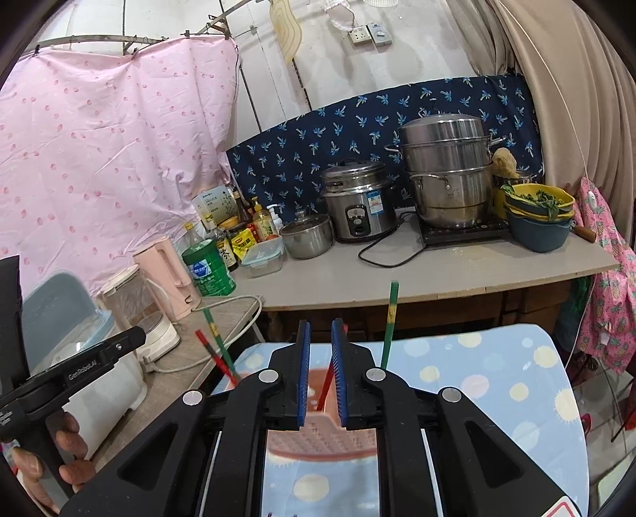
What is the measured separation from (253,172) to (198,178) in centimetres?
28.0

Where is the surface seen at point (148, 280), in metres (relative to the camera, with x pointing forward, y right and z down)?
(0.553, -0.467, 0.036)

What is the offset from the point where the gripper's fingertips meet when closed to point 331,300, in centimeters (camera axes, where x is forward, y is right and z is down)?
(46.3, 2.8, 4.3)

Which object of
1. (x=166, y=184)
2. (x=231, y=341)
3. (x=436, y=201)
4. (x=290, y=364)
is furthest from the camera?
(x=166, y=184)

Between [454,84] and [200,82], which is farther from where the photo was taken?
[200,82]

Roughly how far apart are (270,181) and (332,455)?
1.134 meters

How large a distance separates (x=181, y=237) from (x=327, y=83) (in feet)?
3.066

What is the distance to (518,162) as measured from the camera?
0.650m

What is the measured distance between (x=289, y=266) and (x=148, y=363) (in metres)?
0.549

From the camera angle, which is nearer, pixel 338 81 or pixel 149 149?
pixel 149 149

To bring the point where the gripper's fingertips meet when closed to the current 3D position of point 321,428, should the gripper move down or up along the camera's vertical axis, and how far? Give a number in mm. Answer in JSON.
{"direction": "down", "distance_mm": 138}

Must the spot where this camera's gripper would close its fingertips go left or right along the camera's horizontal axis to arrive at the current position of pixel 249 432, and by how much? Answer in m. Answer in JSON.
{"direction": "left", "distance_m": 0.019}

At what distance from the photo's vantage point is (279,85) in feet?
3.112

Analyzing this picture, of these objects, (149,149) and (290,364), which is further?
(149,149)

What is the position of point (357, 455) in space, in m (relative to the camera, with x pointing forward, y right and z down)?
(0.263, 0.052, 0.259)

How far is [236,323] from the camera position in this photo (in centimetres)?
56.3

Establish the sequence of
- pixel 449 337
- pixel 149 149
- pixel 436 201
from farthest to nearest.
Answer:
pixel 149 149 → pixel 436 201 → pixel 449 337

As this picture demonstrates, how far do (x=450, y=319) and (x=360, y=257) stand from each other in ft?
1.055

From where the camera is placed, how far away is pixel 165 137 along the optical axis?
768mm

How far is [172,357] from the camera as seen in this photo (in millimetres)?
492

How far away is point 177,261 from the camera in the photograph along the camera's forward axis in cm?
60.1

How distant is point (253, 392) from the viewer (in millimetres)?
67

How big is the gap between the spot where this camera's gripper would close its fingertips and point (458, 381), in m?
0.327

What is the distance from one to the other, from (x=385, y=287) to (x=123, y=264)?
0.780m

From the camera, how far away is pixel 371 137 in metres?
0.885

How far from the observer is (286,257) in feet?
3.027

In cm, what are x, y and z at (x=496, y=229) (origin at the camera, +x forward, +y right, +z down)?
(57.4, 51.1, -10.8)
